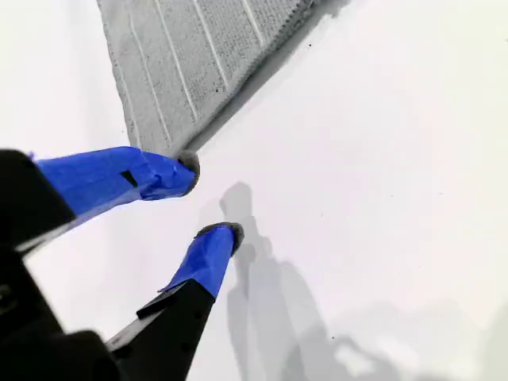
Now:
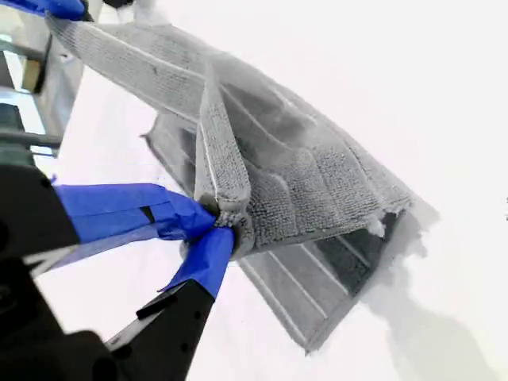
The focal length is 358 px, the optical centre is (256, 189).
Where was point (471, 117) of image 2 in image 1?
out of view
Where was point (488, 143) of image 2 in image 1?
out of view
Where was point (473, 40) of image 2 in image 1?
out of view
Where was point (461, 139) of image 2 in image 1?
out of view
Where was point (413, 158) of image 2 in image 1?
out of view
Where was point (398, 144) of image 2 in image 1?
out of view
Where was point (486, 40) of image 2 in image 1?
out of view
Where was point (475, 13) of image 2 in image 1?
out of view
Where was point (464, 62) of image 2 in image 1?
out of view
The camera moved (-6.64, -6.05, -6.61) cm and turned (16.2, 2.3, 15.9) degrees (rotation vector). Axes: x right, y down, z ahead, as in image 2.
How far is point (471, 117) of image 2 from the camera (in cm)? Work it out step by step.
In image 1: out of view, so can't triangulate
Estimated depth ≈ 18.5 cm
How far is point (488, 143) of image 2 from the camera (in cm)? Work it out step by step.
In image 1: out of view, so can't triangulate
Estimated depth ≈ 17.9 cm
